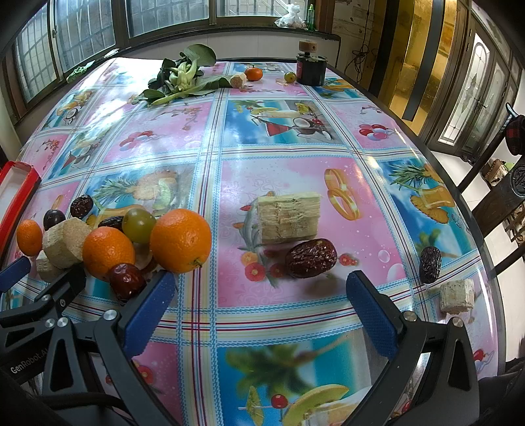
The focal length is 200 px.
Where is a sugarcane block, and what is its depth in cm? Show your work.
Location: (287, 218)
Opposite edges: (258, 220), (319, 215)
Apparent size = √((319 - 258)² + (220 - 215)²) = 61 px
True size ≈ 3.4 cm
Distance from the camera = focal length × true size / apparent size = 200 × 3.4 / 61 = 11.1 cm
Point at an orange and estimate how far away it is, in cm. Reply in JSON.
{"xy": [181, 235], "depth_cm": 9.5}
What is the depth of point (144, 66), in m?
0.355
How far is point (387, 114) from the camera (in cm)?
24.8
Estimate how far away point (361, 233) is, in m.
0.131
